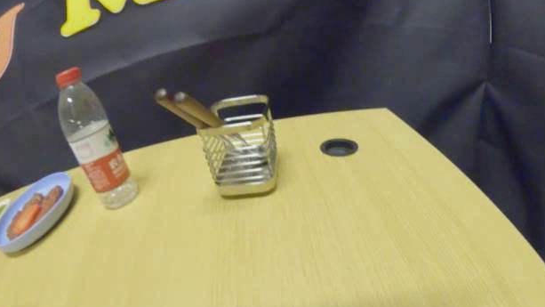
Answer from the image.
I'd like the distance from the camera to the point at (427,84). Measure in inches. -> Around 25.5 inches
Work out how far the point at (331,242) is from the camera's viewpoint. Measure in inches. -> Around 9.8 inches
How far is the point at (124,208) from the point at (456,93) in inches? -> Around 31.7 inches
Please tell me the depth of the point at (81,163) as seen from the camera. Measure in inches. -> Around 12.8 inches
